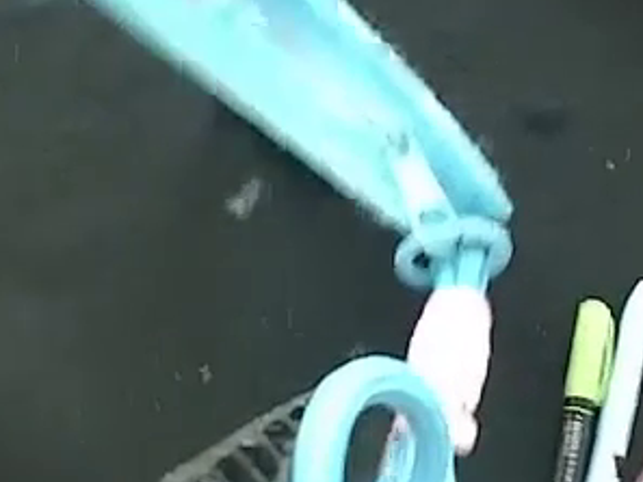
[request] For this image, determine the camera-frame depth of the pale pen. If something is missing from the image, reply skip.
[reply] ~35.6 cm
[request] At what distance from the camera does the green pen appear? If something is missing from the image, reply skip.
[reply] ~35.2 cm
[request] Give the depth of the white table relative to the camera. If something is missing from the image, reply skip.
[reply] skip
